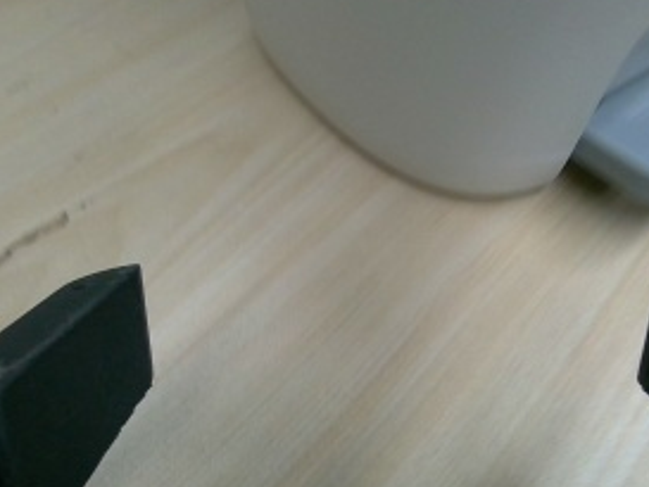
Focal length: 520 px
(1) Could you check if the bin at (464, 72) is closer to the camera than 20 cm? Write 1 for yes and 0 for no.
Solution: 1
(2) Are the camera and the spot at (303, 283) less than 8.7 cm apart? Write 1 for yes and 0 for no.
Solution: 0
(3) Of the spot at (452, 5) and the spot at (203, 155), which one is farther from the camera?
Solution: spot at (203, 155)
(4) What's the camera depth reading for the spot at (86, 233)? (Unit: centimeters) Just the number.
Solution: 18.2
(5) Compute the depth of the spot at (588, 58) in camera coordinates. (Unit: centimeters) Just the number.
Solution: 13.1
